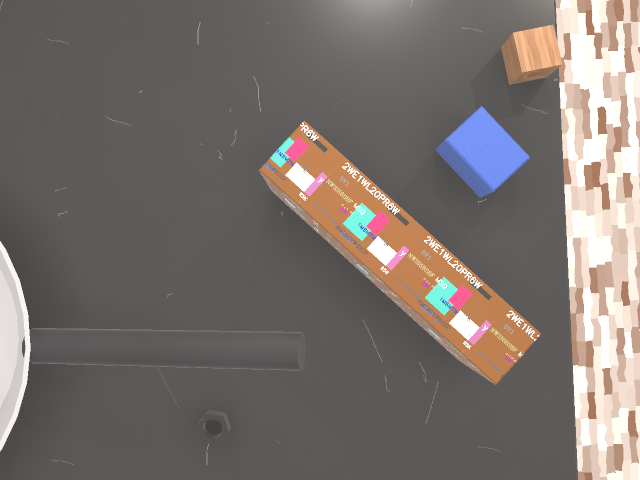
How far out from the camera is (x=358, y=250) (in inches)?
12.89

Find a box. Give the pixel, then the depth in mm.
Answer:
(397,254), 327 mm

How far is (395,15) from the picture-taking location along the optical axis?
1.405 ft

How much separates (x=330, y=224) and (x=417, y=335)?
132 millimetres

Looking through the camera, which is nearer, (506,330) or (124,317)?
(506,330)

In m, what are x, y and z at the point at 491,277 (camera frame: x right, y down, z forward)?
(0.117, 0.026, 0.421)

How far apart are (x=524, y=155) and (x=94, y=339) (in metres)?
0.29

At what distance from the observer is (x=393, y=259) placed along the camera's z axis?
327mm

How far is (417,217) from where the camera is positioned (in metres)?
0.42

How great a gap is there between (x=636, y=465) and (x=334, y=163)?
1.24 metres

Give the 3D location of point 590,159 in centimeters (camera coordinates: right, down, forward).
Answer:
(56.6, -16.8, 128.7)

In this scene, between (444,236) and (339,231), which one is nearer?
(339,231)

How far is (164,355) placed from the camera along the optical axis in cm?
35.7

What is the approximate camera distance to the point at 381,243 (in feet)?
1.07

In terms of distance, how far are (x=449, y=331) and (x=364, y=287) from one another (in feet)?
0.34

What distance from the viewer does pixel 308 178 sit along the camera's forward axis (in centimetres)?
32.9

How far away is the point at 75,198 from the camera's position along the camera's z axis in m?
0.42
